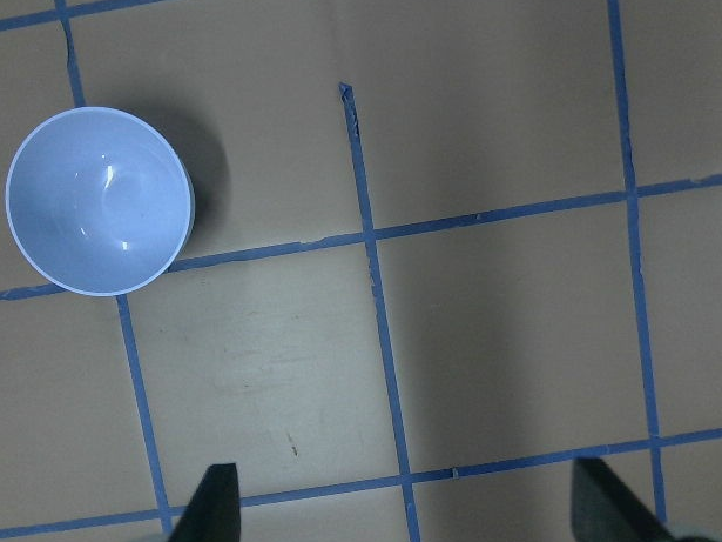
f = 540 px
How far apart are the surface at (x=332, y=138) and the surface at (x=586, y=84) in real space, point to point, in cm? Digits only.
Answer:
23.1
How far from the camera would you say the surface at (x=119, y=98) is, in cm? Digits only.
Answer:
49.5
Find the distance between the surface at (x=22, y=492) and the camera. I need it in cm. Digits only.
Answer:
53.4
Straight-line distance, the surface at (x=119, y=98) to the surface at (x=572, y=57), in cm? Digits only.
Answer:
40.8
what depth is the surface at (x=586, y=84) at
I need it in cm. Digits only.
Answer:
48.7
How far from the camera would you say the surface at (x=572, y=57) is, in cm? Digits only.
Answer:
48.5
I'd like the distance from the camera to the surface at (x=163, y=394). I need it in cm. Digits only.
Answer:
52.3
